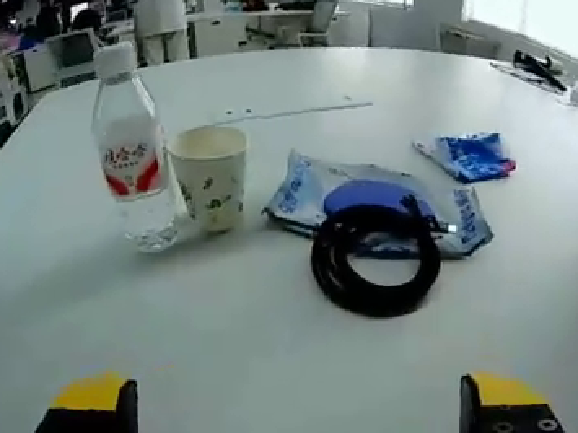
Compute the real length of the paper cup at column 199, row 181. I need it in inches. -> 3.7 in
depth of the paper cup at column 199, row 181
I need it in inches. -> 10.5 in
